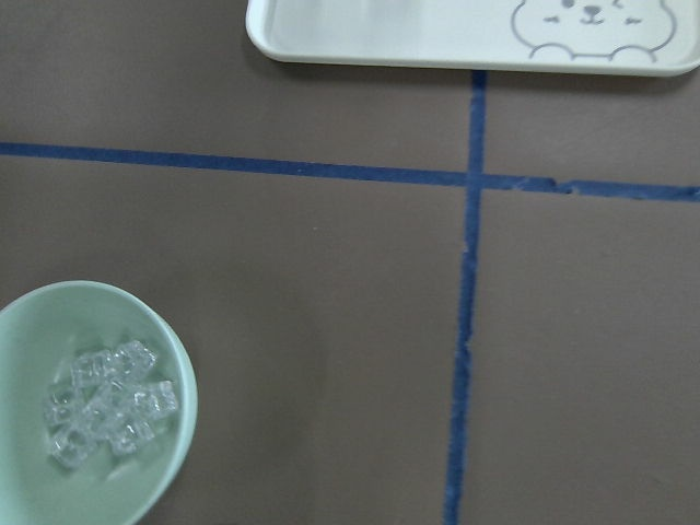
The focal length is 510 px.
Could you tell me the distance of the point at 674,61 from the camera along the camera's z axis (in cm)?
32.1

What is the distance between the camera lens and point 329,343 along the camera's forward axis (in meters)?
0.31

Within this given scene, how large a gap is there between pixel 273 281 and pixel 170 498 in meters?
0.14

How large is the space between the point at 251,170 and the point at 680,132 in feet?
0.90

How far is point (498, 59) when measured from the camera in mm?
334

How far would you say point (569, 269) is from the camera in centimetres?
30.4

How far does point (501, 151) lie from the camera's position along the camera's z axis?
1.066 ft

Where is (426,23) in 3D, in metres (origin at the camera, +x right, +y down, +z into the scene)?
(0.051, -0.164, 0.349)

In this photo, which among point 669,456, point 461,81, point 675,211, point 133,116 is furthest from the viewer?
point 133,116

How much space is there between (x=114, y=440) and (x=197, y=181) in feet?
0.56

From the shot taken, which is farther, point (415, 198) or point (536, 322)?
point (415, 198)

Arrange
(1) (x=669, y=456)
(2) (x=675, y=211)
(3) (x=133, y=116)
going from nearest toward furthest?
(1) (x=669, y=456) → (2) (x=675, y=211) → (3) (x=133, y=116)

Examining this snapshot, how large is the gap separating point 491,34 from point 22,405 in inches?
14.97

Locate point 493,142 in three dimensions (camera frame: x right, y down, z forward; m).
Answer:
(0.092, -0.076, 0.327)

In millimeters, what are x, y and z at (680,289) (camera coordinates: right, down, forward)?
(192, 17, 294)

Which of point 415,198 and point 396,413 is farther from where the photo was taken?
point 415,198

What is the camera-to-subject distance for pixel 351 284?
318 millimetres

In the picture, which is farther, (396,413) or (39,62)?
(39,62)

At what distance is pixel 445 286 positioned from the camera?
0.31 m

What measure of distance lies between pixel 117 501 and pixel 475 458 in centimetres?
20.5

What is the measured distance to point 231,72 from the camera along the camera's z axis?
0.36m

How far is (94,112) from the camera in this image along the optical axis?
0.37m

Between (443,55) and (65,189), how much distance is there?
0.28 m
